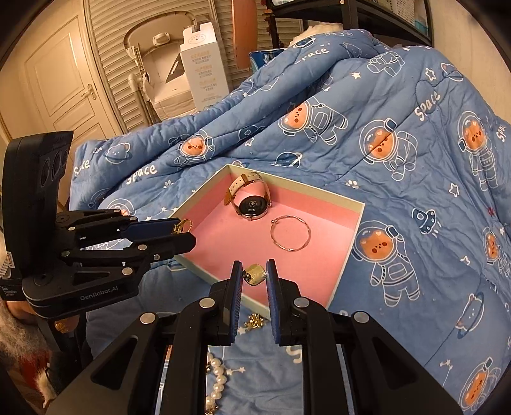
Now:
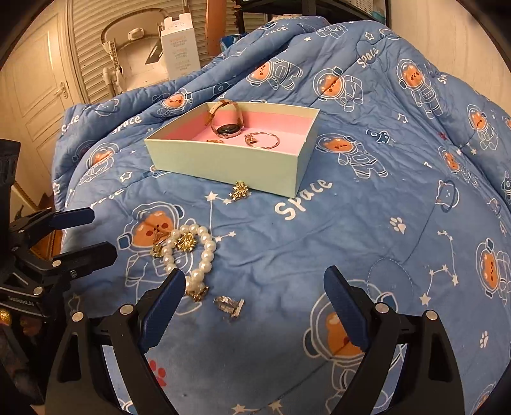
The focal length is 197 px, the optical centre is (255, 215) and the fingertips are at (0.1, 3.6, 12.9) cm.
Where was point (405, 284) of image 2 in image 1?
out of view
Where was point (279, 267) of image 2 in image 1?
[276, 402]
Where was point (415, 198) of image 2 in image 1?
[435, 324]
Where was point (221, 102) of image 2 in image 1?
[243, 181]
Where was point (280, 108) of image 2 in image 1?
[317, 192]
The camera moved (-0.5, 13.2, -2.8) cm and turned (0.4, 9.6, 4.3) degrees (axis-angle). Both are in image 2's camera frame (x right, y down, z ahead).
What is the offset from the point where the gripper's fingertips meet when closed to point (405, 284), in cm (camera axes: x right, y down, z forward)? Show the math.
Match in image 1: out of view, so can't triangulate
Depth ≈ 12.5 cm
Right of the camera ≈ 12.9 cm
Down from the camera ≈ 6.0 cm
Offset = (right, down, depth) − fingertips = (12.9, 6.0, 12.5) − (0.1, 3.6, 12.9) = (12.8, 2.4, -0.4) cm
Would the fingertips close on that exact spot? no
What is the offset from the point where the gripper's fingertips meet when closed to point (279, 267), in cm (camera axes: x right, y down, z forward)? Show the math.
Match in image 1: (276, 402)
Lens distortion: too large to triangulate
Depth ≈ 14.6 cm
Right of the camera = (x − centre x) × depth ÷ focal length = (279 − 255) × 14.6 ÷ 197 = 1.8 cm
Down from the camera = (y − centre y) × depth ÷ focal length = (267 − 215) × 14.6 ÷ 197 = 3.9 cm
Offset = (right, down, depth) − fingertips = (1.8, 3.9, 14.6) − (0.1, 3.6, 12.9) = (1.7, 0.3, 1.7) cm
Would the fingertips close on that exact spot? no
